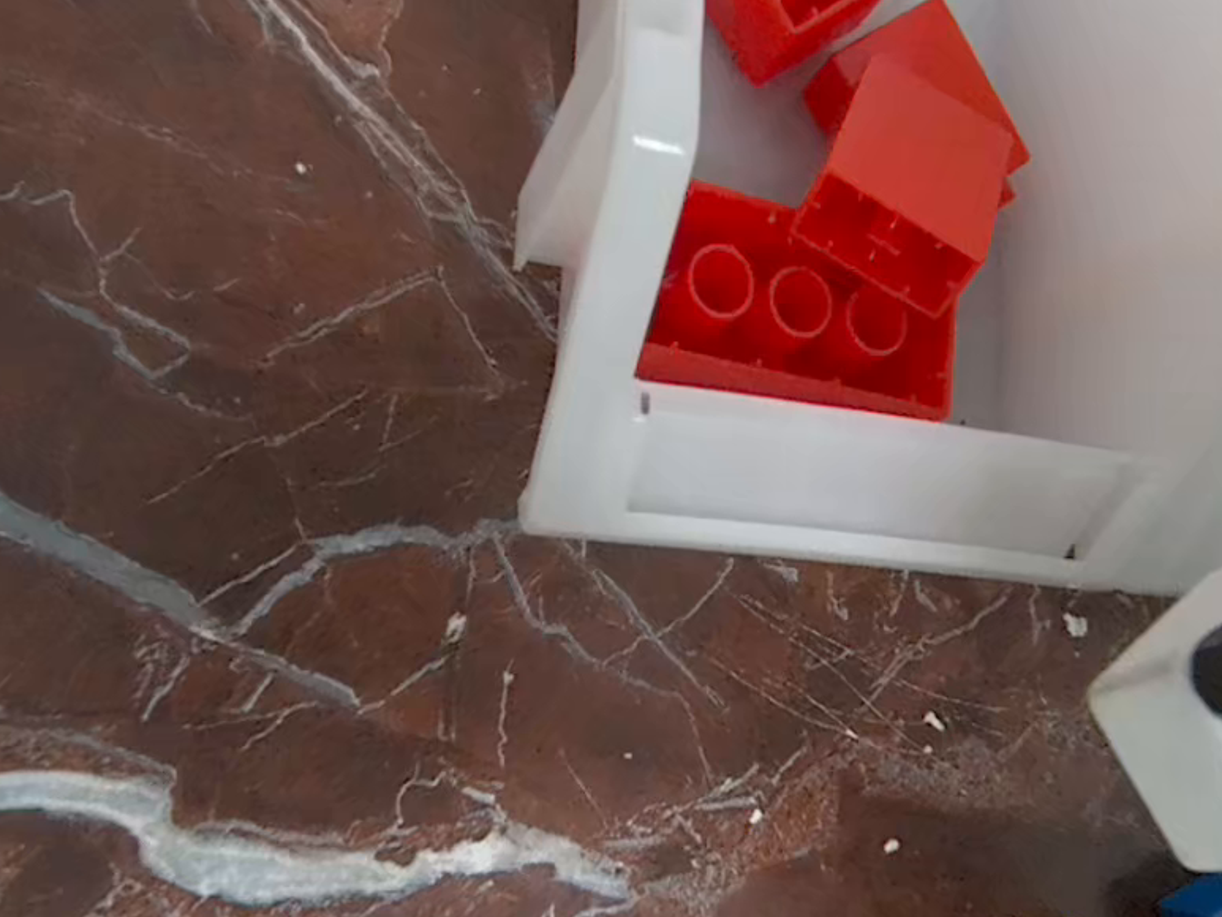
Could you tell me the width of the red lego @ (903,204)?

I'd say 3.1 cm.

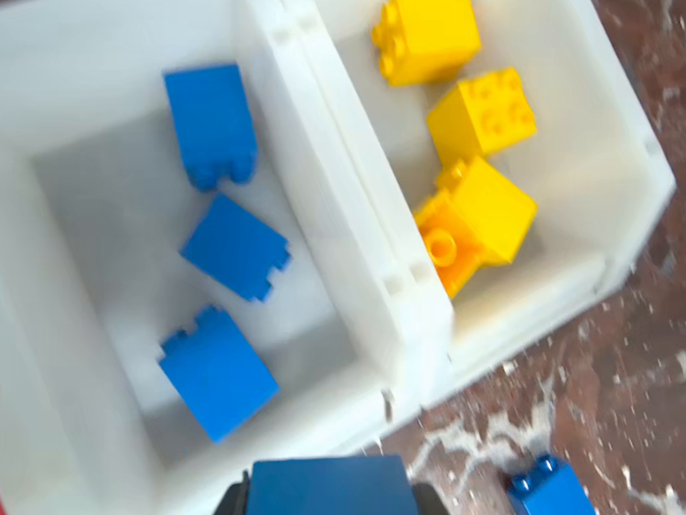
Could you tell me the width of the blue brick @ (205,93)?

I'd say 3.1 cm.

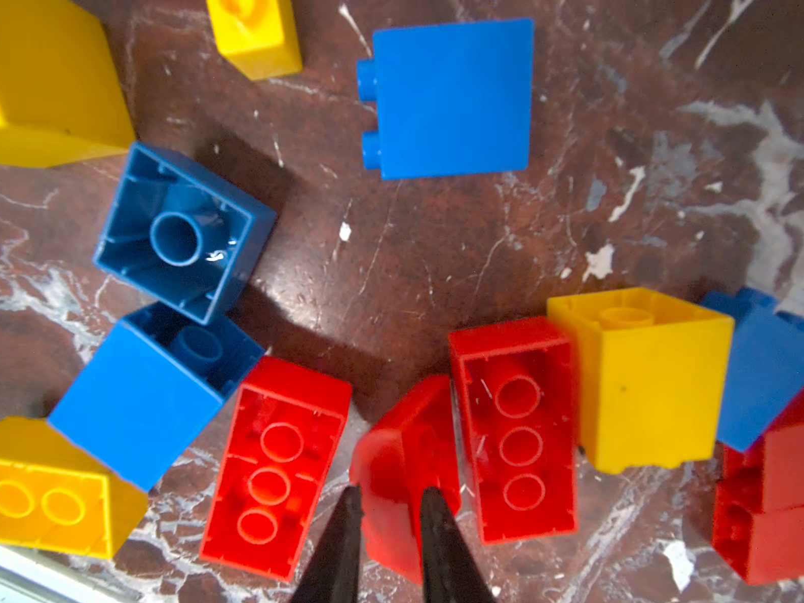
Could you tell me the width of the red-lego bin @ (293,402)?

I'd say 3.1 cm.

